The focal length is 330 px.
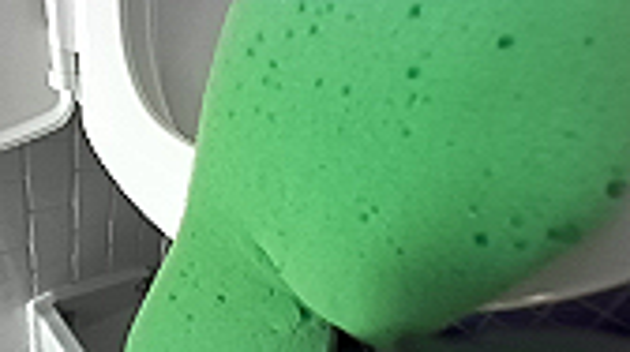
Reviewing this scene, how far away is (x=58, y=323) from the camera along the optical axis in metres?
0.78

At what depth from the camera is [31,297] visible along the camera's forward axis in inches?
30.01

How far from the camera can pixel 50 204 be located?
0.69m

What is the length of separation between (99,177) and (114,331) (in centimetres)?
46.4

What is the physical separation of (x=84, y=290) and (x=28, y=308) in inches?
4.51

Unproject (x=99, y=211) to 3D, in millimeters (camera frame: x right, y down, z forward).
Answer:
(-496, 79, 783)

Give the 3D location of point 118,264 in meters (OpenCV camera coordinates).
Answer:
(-0.514, 0.233, 0.893)

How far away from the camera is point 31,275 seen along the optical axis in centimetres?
73.5

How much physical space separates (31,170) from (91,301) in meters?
0.40

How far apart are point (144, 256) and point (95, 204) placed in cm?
24.6

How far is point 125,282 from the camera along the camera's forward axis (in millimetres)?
900

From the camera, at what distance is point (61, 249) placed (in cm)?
76.0

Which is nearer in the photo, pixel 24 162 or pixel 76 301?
pixel 24 162

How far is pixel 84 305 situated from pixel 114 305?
0.262 feet

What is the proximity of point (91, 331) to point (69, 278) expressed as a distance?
183mm

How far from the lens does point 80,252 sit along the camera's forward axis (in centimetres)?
79.8

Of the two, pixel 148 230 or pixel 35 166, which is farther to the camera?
pixel 148 230

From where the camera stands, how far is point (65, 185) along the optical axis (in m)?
0.69

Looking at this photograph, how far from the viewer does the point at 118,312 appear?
0.93 m

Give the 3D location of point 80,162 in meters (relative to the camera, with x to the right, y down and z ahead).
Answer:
(-0.482, -0.034, 0.697)
